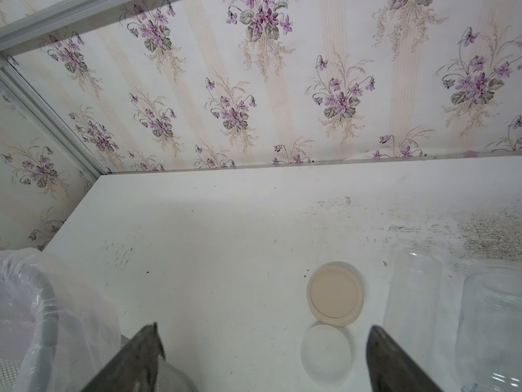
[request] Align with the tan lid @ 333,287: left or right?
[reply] right
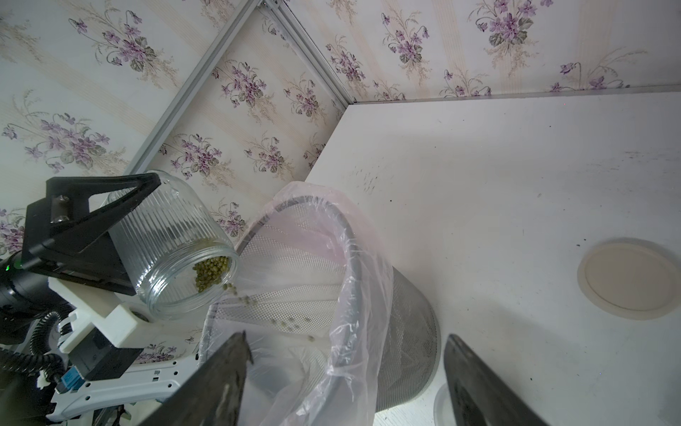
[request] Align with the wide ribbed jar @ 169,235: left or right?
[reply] left
